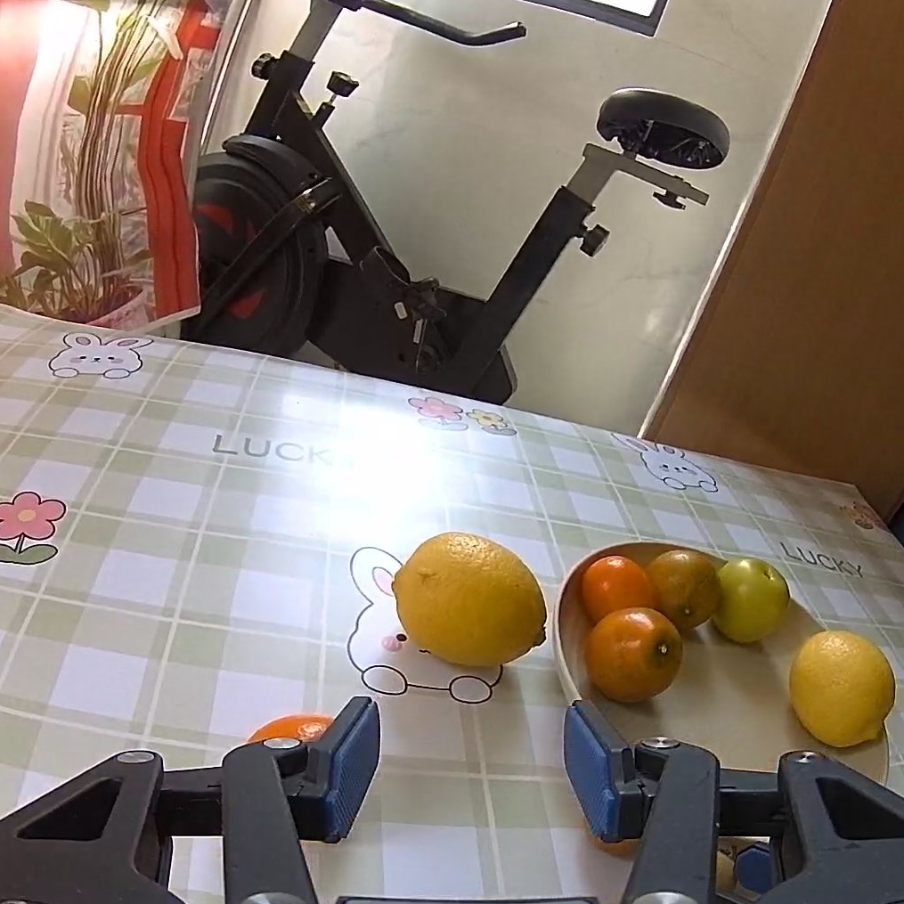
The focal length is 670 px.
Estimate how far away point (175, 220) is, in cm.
96.5
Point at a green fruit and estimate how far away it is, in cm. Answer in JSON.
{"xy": [751, 587], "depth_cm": 32.6}
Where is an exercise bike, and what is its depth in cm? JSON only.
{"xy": [271, 198], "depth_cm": 100.4}
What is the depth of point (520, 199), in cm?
119.4
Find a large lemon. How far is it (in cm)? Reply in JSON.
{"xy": [469, 599], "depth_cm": 25.5}
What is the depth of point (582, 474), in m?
0.454
